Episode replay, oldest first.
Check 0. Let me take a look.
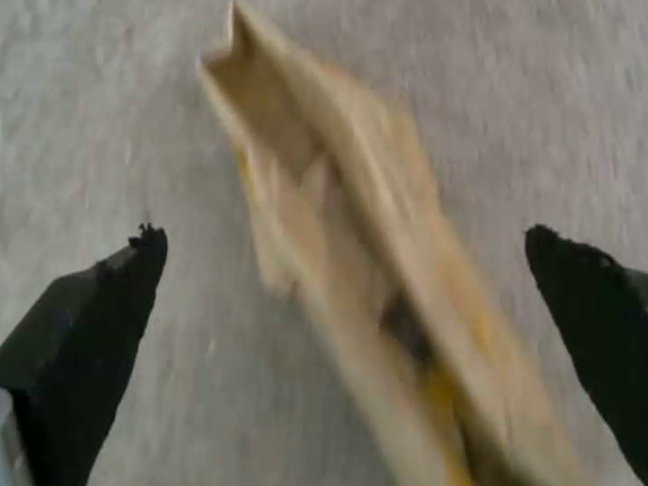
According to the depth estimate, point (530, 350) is 19.9 cm from the camera.
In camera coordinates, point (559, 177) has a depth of 20.5 cm.
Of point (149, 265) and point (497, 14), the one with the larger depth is point (497, 14).
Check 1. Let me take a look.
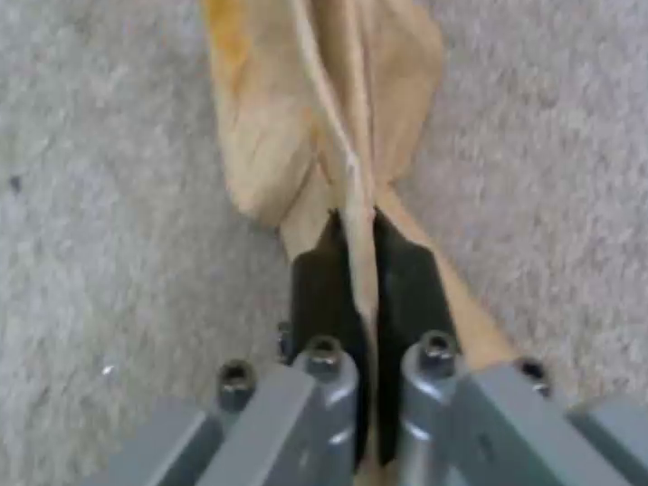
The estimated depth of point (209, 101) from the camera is 14.5 cm.
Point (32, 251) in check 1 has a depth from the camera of 13.8 cm.
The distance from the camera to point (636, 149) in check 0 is 20.7 cm.
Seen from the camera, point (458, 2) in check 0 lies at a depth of 21.1 cm.
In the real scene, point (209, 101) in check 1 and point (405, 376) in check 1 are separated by 9.5 cm, point to point.
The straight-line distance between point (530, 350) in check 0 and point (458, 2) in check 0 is 12.5 cm.
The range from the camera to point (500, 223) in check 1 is 14.5 cm.
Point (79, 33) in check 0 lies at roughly 20.6 cm from the camera.
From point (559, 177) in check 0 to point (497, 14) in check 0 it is 6.4 cm.
